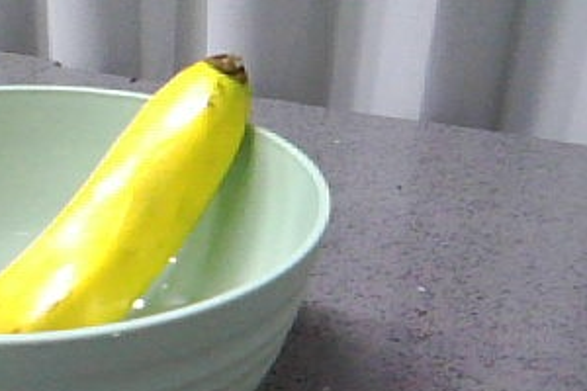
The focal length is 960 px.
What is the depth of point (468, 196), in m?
0.56
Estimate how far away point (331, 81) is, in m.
0.72
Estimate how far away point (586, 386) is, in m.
0.39
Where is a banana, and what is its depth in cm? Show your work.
Location: (81, 276)
Edges: (74, 195), (153, 279)
Size in the image = √((153 − 74)² + (279 − 195)²) = 115 px
Physical size ≈ 4.3 cm
Distance = focal length × physical size / size in the image = 960 × 4.3 / 115 = 35.9 cm
